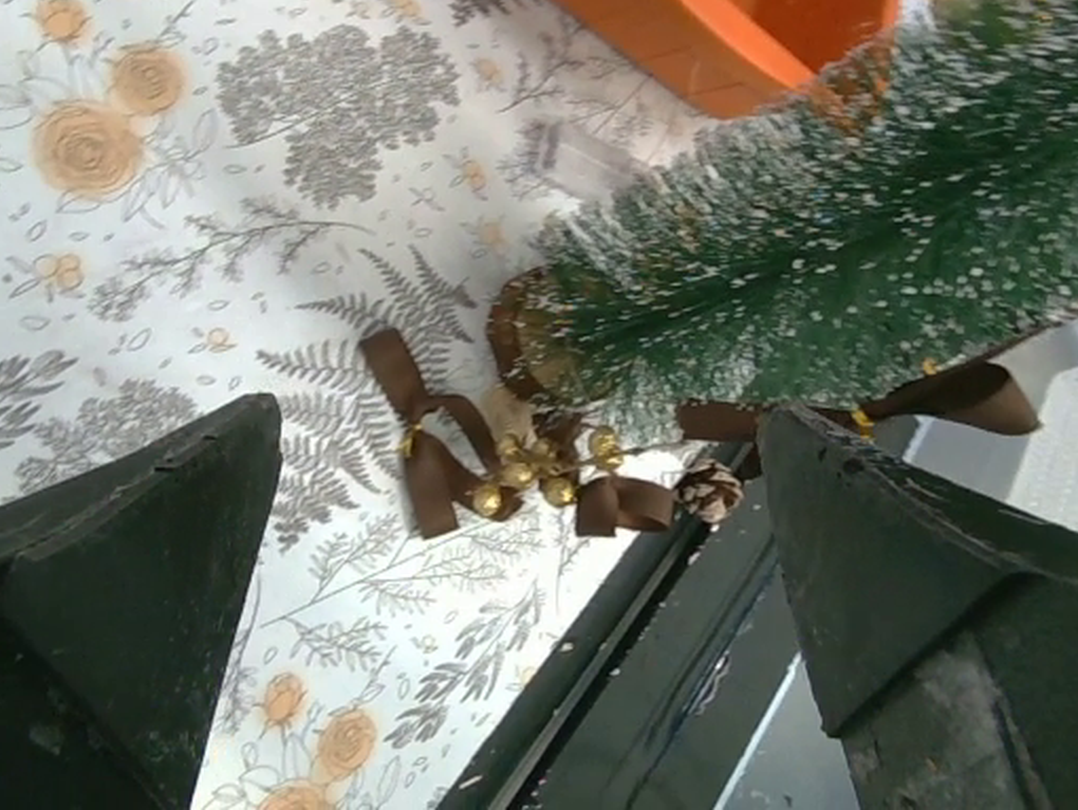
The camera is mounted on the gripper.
Suppose someone pokes the pine cone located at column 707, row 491 so it slides right in the picture; does it go away from the centre or toward the centre of the frame?
Away from the centre
When the tree is dragged toward the photo's centre, which side of it leads, left or right?
Left
